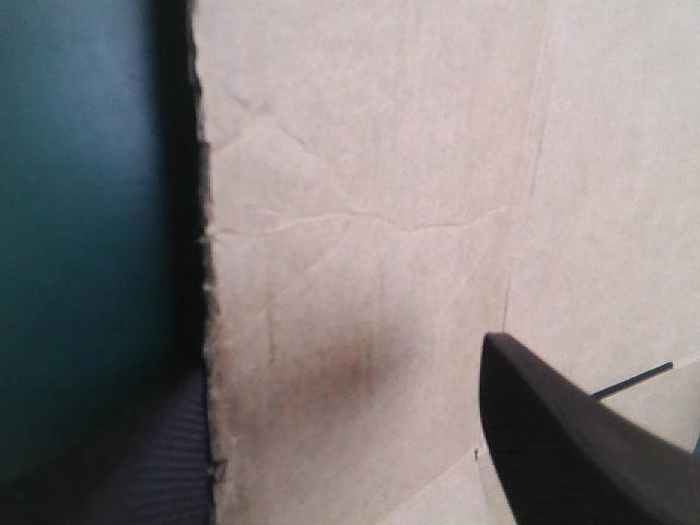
How far is point column 684, row 356 from where the picture was taken? Reply in plain English. From the lens, point column 684, row 356 is about 10.1 inches away.
Estimate the camera's range to point column 562, row 107. Reply in plain English. Measured from the camera, point column 562, row 107 is 6.4 inches away.
Which object lies further away from the lens, point column 235, row 321 or point column 531, row 443? Reply in plain English. In terms of distance to the camera, between point column 235, row 321 and point column 531, row 443 the larger belongs to point column 235, row 321.
Can you tell me whether point column 653, row 476 or point column 493, row 352 is closer to the camera? Reply in plain English. Looking at point column 653, row 476 and point column 493, row 352, the camera sits closer to point column 653, row 476.
Could you estimate how far point column 24, row 395 is from the camera? Reply in plain English. Along the camera's viewing axis, point column 24, row 395 is 4.1 inches out.
